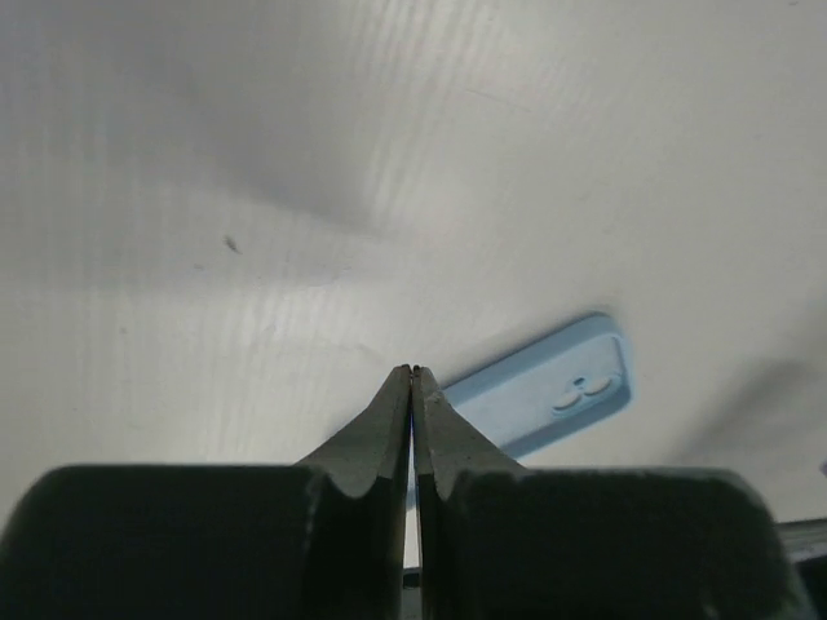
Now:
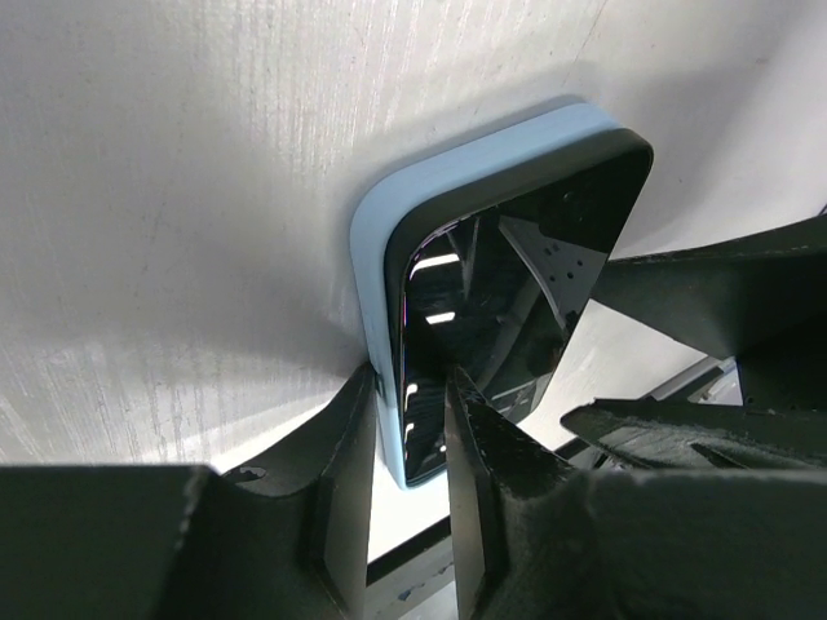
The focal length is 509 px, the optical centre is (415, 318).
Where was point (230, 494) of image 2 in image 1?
on the gripper
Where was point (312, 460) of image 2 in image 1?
on the gripper
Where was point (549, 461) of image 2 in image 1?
on the gripper
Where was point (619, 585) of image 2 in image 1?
on the gripper
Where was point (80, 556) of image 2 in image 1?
on the gripper
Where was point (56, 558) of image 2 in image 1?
on the gripper
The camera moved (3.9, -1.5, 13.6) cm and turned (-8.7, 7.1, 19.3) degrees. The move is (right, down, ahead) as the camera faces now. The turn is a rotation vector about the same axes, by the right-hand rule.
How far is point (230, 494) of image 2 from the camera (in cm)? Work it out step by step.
Same point in image 1: it moves with the camera, so can't triangulate
Depth by eye ~ 3.7 cm
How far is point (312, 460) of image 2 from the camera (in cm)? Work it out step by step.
Same point in image 1: it moves with the camera, so can't triangulate
Depth by eye ~ 8.0 cm
